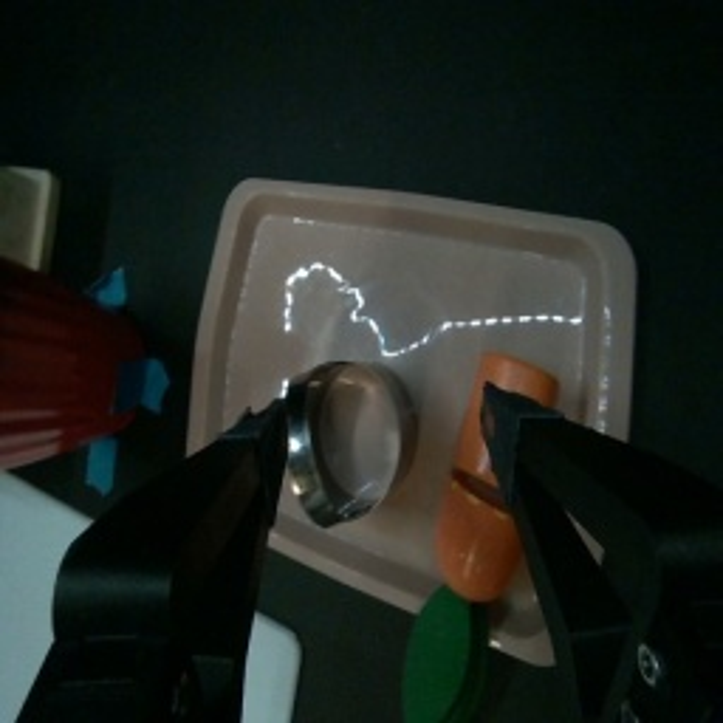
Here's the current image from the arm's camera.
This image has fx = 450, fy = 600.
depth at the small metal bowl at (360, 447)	0.202 metres
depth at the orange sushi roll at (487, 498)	0.162 metres
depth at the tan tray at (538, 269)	0.185 metres
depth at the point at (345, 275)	0.213 metres
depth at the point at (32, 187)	0.262 metres
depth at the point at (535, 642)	0.174 metres
